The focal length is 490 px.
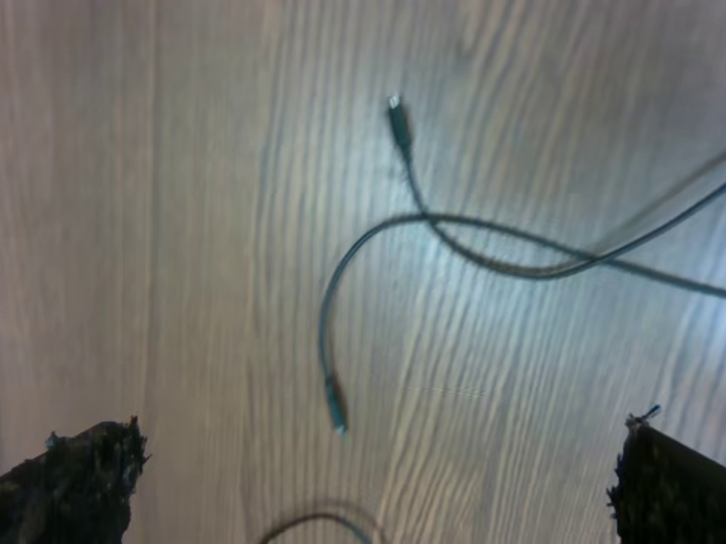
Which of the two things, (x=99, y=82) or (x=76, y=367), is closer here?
(x=99, y=82)

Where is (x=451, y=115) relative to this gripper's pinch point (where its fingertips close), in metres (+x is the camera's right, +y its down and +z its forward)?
(0.050, -0.130, 0.201)

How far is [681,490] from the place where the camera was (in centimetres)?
7.5

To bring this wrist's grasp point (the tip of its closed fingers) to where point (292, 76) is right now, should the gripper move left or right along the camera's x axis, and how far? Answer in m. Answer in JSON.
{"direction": "left", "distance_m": 0.049}

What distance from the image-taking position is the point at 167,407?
41.7 cm

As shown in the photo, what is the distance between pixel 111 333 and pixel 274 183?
0.20 m

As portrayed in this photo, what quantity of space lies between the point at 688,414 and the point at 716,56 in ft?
0.70

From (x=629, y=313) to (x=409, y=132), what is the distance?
0.18 metres

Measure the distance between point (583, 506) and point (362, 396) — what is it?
17.5cm

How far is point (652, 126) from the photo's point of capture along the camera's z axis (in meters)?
0.27

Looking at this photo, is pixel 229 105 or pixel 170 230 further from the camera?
pixel 170 230

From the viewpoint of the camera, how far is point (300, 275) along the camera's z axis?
35.2 cm

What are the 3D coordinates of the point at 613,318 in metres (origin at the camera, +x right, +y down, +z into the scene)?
(0.158, 0.029, 0.301)

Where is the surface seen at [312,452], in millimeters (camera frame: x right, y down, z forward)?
(-39, 143, 390)

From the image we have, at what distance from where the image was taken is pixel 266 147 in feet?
1.09

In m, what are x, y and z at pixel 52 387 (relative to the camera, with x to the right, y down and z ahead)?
(-0.276, 0.103, 0.447)

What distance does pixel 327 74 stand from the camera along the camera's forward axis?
31.0 centimetres

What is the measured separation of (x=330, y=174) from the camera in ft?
1.07

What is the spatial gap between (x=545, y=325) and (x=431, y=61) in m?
0.18

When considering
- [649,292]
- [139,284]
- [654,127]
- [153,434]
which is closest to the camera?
[654,127]

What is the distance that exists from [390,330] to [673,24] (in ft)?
0.80

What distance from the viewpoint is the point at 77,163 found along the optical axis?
0.38 metres

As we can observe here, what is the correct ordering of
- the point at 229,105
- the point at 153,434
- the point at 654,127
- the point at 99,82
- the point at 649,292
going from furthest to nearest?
the point at 153,434, the point at 99,82, the point at 229,105, the point at 649,292, the point at 654,127

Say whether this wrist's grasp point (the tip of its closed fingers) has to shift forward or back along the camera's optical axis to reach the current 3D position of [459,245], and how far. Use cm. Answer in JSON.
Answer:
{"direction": "forward", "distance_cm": 22.1}

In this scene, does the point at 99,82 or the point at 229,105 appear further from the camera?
the point at 99,82

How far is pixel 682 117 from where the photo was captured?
26.3 centimetres

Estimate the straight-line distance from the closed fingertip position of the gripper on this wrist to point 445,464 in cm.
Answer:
29.3
